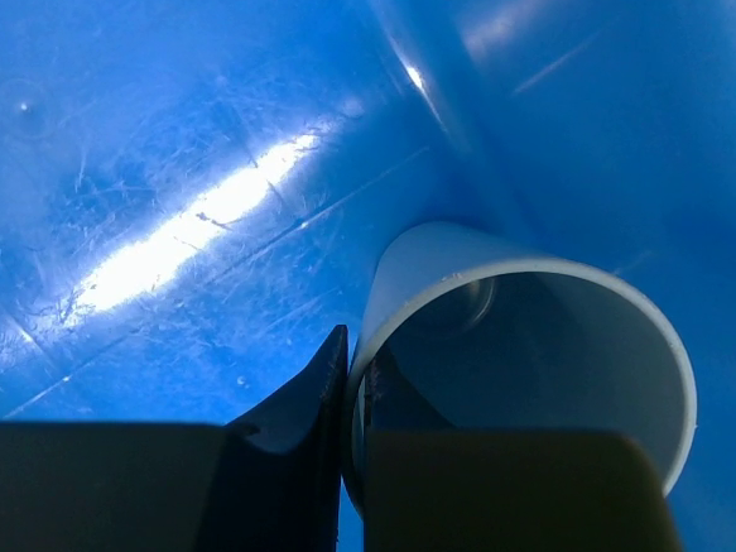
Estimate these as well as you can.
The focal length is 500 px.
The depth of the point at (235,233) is 9.0 inches.
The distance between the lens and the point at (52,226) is 8.8 inches.
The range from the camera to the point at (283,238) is 9.0 inches.
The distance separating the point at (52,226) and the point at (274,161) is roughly 4.1 inches.
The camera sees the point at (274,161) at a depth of 8.7 inches.
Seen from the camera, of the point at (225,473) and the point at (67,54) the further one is the point at (67,54).
